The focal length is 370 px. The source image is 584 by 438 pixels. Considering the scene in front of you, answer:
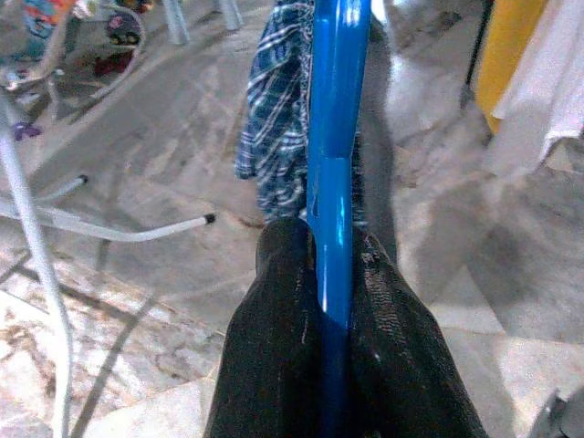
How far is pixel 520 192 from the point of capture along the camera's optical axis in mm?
956

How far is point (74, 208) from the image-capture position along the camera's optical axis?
107.7 cm

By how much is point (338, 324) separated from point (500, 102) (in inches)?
34.43

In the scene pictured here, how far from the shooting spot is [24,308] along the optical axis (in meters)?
0.778

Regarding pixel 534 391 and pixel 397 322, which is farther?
pixel 534 391

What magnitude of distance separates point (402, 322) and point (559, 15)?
28.85 inches

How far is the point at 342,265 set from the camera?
0.067 meters

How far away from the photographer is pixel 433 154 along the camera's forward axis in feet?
3.503

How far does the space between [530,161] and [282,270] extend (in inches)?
37.12

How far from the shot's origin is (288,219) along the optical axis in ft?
0.277

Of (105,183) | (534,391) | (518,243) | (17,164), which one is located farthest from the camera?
(105,183)

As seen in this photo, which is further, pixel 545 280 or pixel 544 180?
pixel 544 180

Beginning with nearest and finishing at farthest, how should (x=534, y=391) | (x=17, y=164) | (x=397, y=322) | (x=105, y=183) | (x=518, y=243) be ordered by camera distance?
(x=397, y=322)
(x=17, y=164)
(x=534, y=391)
(x=518, y=243)
(x=105, y=183)

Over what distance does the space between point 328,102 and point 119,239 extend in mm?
828

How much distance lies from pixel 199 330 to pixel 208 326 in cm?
2.2

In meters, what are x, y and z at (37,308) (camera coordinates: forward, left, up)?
(0.780, 0.547, -0.190)

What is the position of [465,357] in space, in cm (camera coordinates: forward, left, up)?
(72.0, -33.0, -26.9)

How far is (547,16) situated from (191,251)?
0.859 meters

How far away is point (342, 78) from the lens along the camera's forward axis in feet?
0.233

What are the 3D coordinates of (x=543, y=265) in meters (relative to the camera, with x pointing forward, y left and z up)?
(0.829, -0.554, -0.103)

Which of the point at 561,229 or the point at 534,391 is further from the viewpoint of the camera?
the point at 561,229

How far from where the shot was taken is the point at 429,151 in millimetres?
1078

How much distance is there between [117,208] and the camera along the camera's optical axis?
105.7cm
